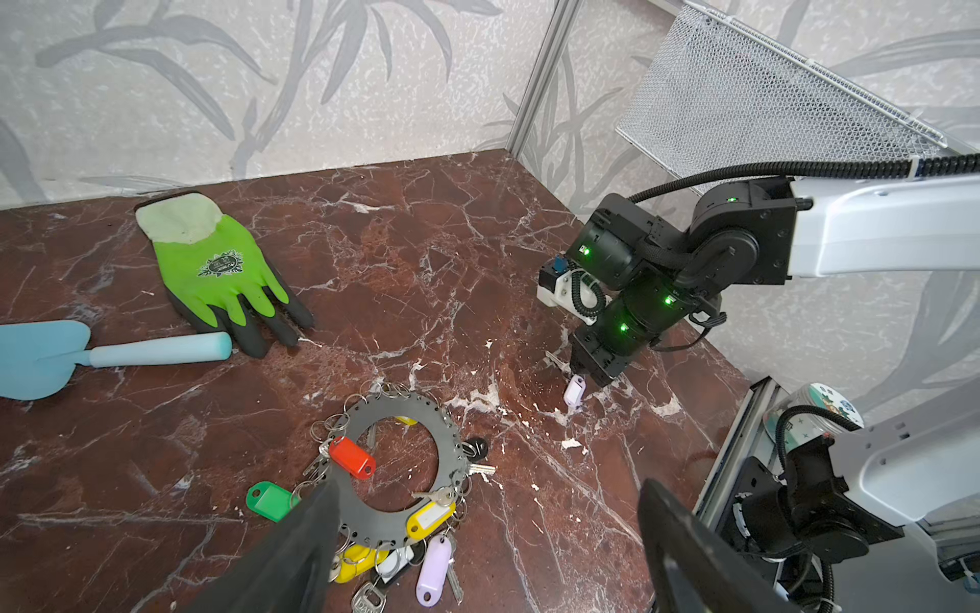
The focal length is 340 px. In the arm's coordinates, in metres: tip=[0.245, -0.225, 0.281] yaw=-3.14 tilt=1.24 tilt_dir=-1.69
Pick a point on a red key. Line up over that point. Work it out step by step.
Red key: pixel (355, 461)
Going straight down, the gripper lands at: (378, 602)
Gap right in the picture ≈ -0.043 m
Gap up in the picture ≈ 0.098 m
Picture right, in the arm's axes = (cos(yaw), sin(yaw)) = (cos(-3.14), sin(-3.14)) = (-1.000, -0.002)
Picture up, in the arm's axes = (-sin(yaw), cos(yaw)) = (0.002, -1.000)
Move = gap right × picture right + gap up × picture up = -0.043 × (-1.000, -0.002) + 0.098 × (0.002, -1.000) = (0.043, -0.098) m
New position = tip + move = (0.245, -0.225) + (0.043, -0.098) = (0.288, -0.323) m
Length of the move = √(0.043² + (-0.098)²) = 0.107 m
Already lined up (within 0.02 m)? 0.107 ≥ 0.02, so no
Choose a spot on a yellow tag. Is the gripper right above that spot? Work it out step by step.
Yellow tag: pixel (434, 514)
Going straight down, the gripper lands at: (378, 602)
Gap right in the picture ≈ 0.037 m
Gap up in the picture ≈ 0.060 m
Picture right, in the arm's axes = (cos(yaw), sin(yaw)) = (cos(-3.14), sin(-3.14)) = (-1.000, -0.002)
Picture up, in the arm's axes = (-sin(yaw), cos(yaw)) = (0.002, -1.000)
Move = gap right × picture right + gap up × picture up = 0.037 × (-1.000, -0.002) + 0.060 × (0.002, -1.000) = (-0.037, -0.060) m
New position = tip + move = (0.245, -0.225) + (-0.037, -0.060) = (0.208, -0.285) m
Length of the move = √((-0.037)² + (-0.060)²) = 0.070 m
Lined up (within 0.02 m)? 0.070 ≥ 0.02, so no
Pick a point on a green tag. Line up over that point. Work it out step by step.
Green tag: pixel (267, 499)
Going straight down, the gripper lands at: (378, 602)
Gap right in the picture ≈ -0.107 m
Gap up in the picture ≈ 0.063 m
Picture right, in the arm's axes = (cos(yaw), sin(yaw)) = (cos(-3.14), sin(-3.14)) = (-1.000, -0.002)
Picture up, in the arm's axes = (-sin(yaw), cos(yaw)) = (0.002, -1.000)
Move = gap right × picture right + gap up × picture up = -0.107 × (-1.000, -0.002) + 0.063 × (0.002, -1.000) = (0.107, -0.063) m
New position = tip + move = (0.245, -0.225) + (0.107, -0.063) = (0.352, -0.288) m
Length of the move = √(0.107² + (-0.063)²) = 0.124 m
Already lined up (within 0.02 m)? 0.124 ≥ 0.02, so no
